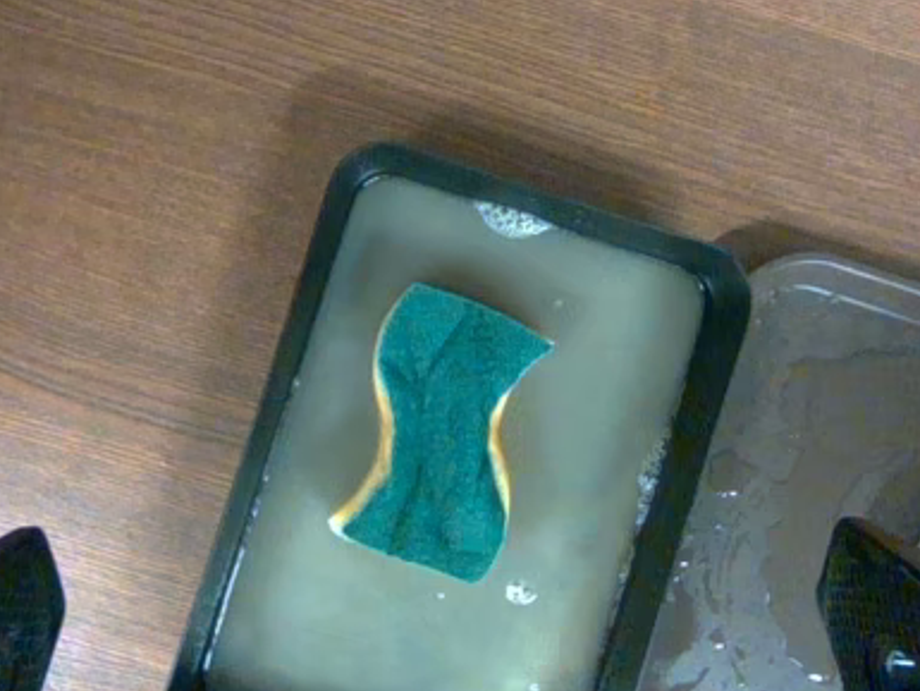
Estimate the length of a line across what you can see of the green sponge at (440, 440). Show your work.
Real size ~ 11.2 cm
Edge pixels: (409, 560), (477, 303)
Apparent size = sqrt((477 - 409)**2 + (560 - 303)**2) = 266 px
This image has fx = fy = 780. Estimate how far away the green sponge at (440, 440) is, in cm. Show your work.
Depth = focal length * real size / apparent size = 780 * 11.2 / 266 = 32.8 cm
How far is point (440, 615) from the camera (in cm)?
35.5
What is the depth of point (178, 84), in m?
0.372
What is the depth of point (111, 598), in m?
0.354
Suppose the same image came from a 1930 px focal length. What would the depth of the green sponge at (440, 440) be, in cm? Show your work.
Depth = focal length * real size / apparent size = 1930 * 11.2 / 266 = 81.3 cm
